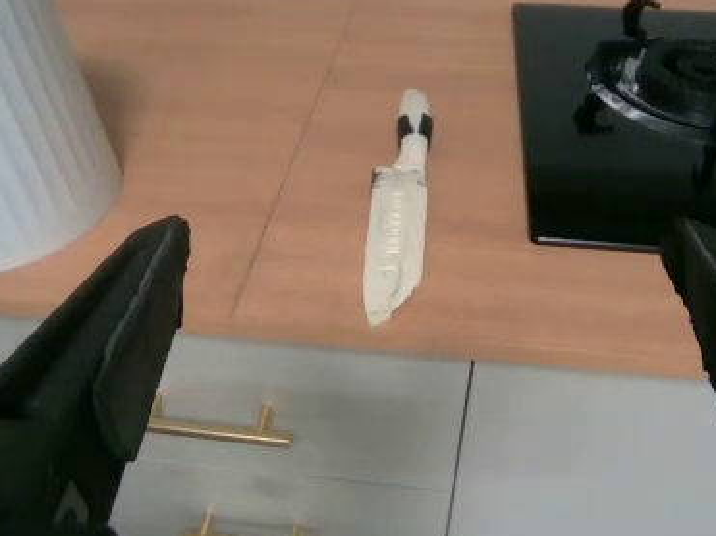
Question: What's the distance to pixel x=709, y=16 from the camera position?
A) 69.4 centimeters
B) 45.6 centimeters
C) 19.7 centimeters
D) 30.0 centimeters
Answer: A

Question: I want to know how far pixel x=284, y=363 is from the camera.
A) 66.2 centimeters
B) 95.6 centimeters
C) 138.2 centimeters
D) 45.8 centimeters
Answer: D

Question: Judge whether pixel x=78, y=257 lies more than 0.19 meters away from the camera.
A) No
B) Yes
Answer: B

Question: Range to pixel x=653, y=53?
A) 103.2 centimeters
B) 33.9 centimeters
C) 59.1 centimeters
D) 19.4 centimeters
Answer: C

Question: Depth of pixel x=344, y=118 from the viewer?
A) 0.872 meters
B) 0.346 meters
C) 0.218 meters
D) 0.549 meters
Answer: D

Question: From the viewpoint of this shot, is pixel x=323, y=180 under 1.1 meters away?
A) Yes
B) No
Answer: A

